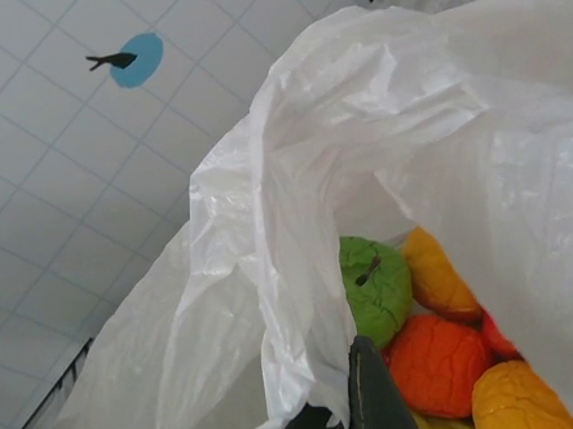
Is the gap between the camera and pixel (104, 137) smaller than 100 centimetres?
yes

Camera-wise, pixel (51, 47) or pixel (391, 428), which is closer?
pixel (391, 428)

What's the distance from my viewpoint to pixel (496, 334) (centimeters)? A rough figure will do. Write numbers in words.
twenty-six centimetres

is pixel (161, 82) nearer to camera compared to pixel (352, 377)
no

